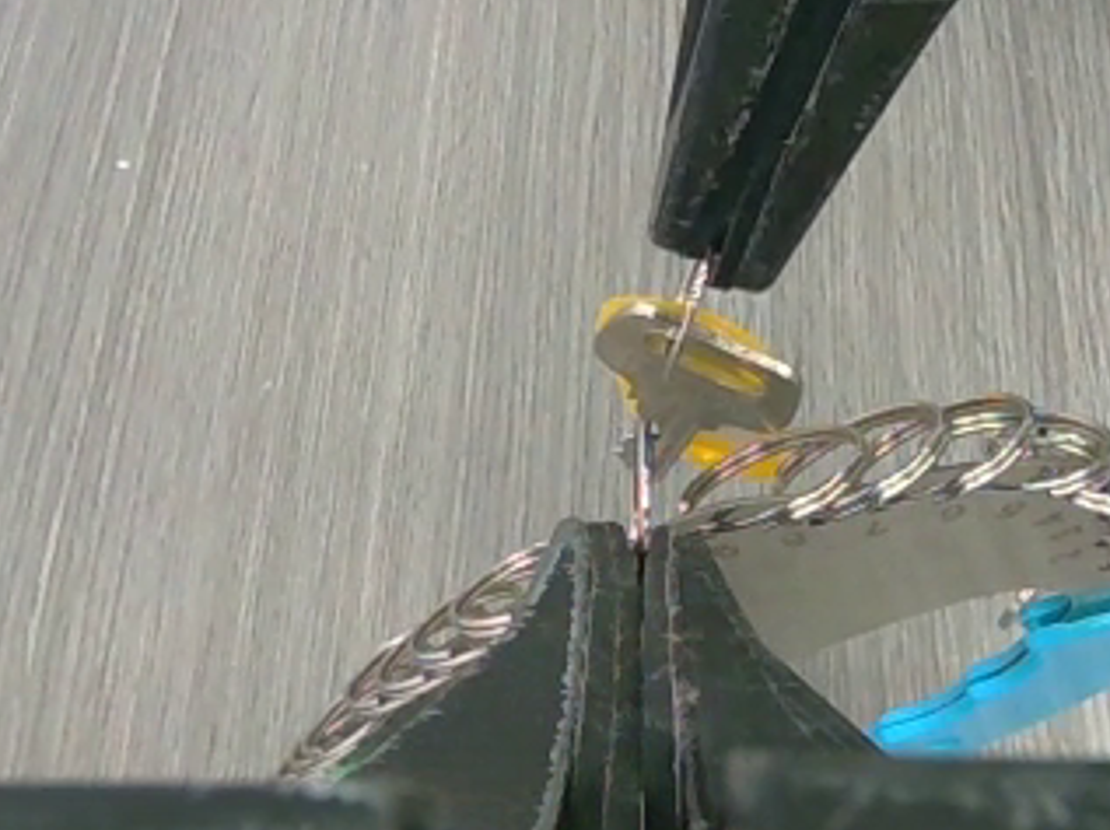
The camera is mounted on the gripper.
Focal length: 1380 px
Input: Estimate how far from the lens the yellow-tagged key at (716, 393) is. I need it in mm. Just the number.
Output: 164
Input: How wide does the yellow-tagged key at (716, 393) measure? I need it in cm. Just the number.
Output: 1.6
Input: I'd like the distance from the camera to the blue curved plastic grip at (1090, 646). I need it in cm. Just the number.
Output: 18.9
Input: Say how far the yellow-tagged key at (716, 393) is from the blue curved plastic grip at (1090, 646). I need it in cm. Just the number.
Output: 6.8
